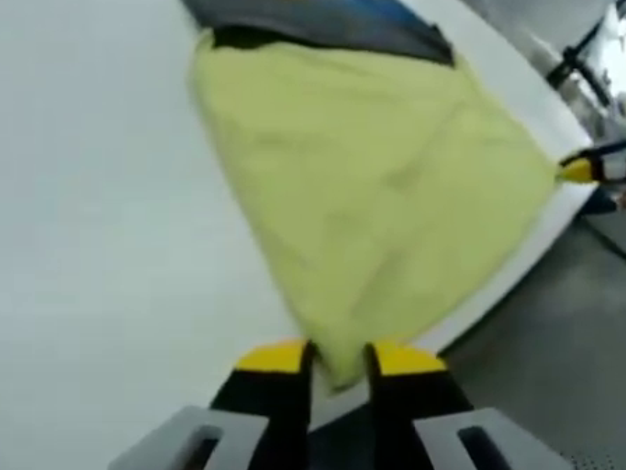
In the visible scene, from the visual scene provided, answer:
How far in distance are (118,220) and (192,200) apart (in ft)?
0.134

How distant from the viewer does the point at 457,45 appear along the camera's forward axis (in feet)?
1.244

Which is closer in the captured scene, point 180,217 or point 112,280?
point 112,280

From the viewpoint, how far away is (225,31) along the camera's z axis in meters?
0.196

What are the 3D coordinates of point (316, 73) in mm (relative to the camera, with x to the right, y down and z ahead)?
(1, -124, 205)

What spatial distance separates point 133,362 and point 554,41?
514.2 cm

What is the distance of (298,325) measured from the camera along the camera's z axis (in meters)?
0.131

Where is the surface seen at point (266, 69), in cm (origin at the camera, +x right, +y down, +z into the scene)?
(-3.6, -11.9, 19.0)

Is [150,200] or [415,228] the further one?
[415,228]

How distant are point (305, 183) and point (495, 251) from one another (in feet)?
0.478

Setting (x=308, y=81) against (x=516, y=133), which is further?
(x=516, y=133)

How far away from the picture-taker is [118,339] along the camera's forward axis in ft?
0.338

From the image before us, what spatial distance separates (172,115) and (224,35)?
95 mm

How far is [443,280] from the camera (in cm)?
16.3

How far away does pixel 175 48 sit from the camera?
186 mm

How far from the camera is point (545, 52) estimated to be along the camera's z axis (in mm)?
1355

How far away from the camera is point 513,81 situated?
1.316ft
